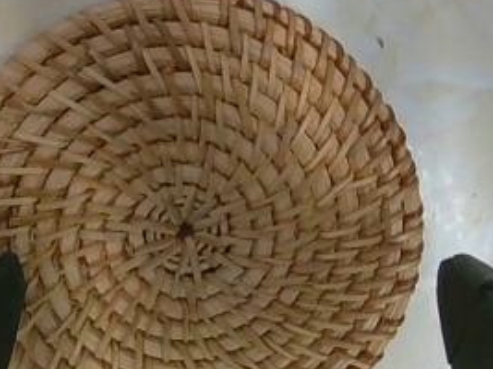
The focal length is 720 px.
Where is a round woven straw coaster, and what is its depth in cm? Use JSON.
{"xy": [192, 172], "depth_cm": 15.6}
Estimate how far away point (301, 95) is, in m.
0.156
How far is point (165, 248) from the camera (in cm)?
15.8
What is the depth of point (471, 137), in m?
0.169
